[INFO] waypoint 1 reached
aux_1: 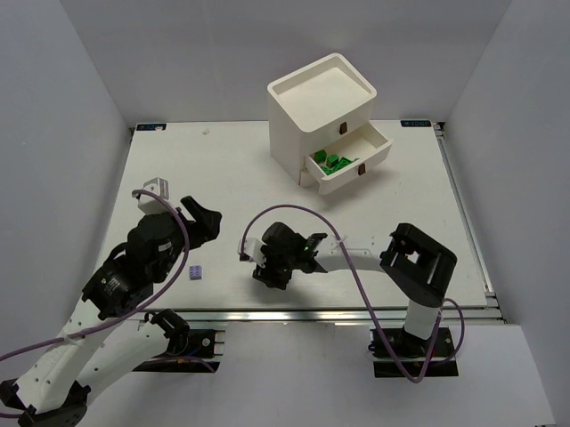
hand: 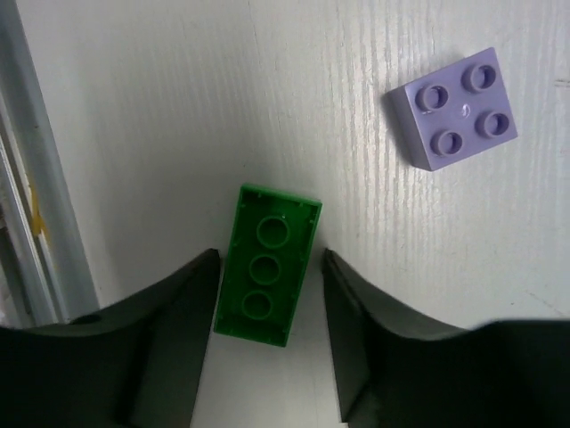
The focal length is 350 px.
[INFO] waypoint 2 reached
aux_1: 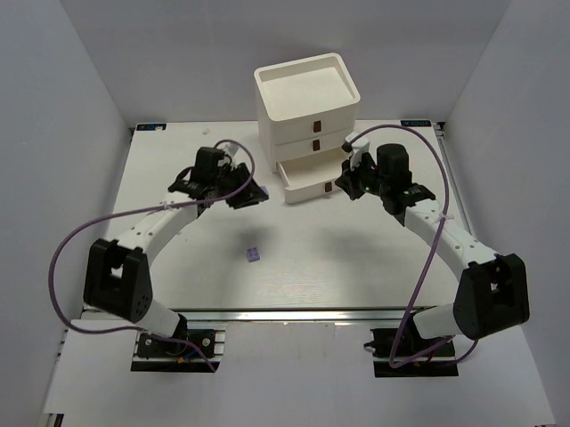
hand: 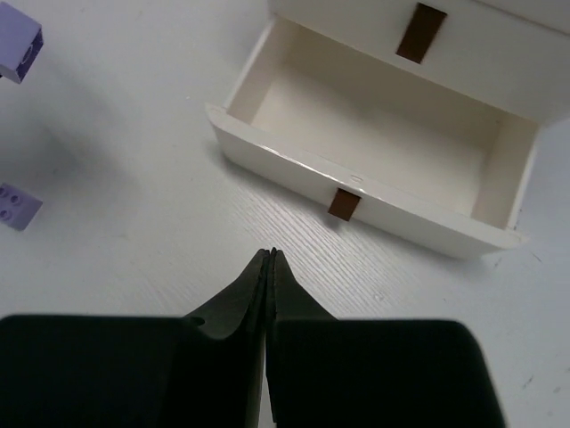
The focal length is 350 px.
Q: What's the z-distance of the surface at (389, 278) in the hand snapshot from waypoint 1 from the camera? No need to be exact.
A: 15 cm
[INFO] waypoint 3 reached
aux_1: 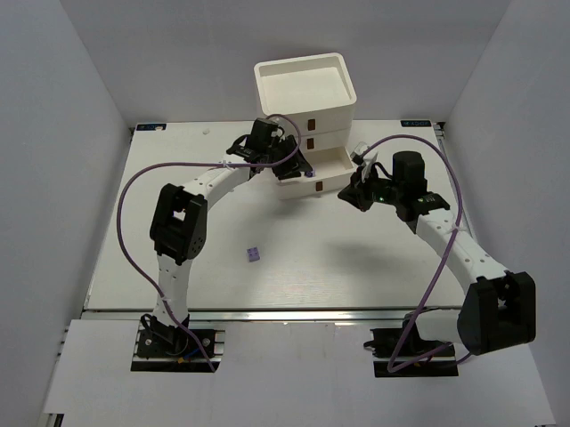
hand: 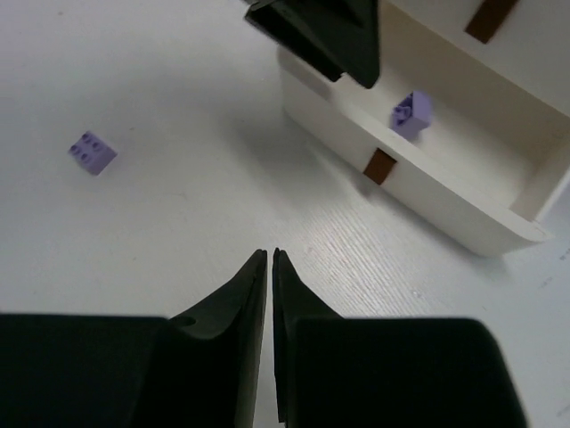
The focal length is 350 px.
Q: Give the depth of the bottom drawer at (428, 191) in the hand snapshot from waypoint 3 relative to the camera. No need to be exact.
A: 29 cm
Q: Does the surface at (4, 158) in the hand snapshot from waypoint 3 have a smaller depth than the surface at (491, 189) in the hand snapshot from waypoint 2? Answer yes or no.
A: No
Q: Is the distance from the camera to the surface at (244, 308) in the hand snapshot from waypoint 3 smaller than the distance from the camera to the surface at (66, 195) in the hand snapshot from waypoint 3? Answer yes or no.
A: Yes
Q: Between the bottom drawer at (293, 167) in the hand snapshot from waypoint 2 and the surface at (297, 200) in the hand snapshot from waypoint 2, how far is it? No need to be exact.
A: 6 cm
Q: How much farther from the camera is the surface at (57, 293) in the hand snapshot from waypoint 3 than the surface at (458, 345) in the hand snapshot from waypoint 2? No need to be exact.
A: 30 cm
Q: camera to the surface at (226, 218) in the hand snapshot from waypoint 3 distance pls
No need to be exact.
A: 35 cm
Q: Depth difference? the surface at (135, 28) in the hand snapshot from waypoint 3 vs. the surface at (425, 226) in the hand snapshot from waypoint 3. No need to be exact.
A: 8 cm
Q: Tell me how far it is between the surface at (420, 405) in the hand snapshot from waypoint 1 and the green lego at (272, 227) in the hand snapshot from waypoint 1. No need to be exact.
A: 9 cm
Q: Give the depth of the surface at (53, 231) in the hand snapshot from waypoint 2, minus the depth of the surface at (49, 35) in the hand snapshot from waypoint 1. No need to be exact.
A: 20 cm
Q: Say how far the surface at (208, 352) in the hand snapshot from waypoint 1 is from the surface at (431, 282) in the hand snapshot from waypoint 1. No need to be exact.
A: 10 cm
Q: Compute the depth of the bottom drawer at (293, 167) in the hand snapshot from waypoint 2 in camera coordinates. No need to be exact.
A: 28 cm
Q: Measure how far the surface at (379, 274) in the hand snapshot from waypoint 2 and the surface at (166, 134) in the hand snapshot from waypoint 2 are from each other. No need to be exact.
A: 25 cm
